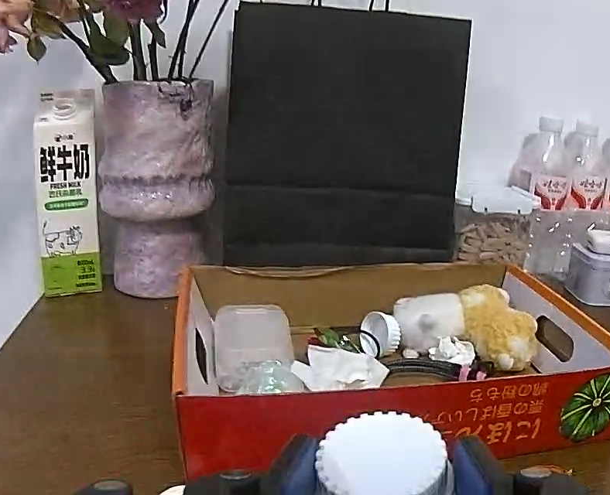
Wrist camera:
**Question:** From this vantage point, how far off is point column 402, row 458?
**Answer:** 0.138 m.

**Question:** From this vantage point, how far off is point column 390, row 377?
**Answer:** 0.472 m.

**Question:** From this vantage point, how far off is point column 60, row 441?
**Answer:** 0.378 m.

**Question:** From this vantage point, how far off is point column 267, row 15?
**Answer:** 0.569 m.

**Question:** From this vantage point, how far off is point column 382, row 216?
**Answer:** 0.631 m.

**Question:** From this vantage point, how far off is point column 148, row 349?
**Answer:** 0.519 m.

**Question:** How far are point column 60, row 441 and point column 267, row 15 from each other?
**Answer:** 0.445 m.

**Question:** How far away from the viewer does point column 215, row 114 sit?
**Answer:** 0.666 m.

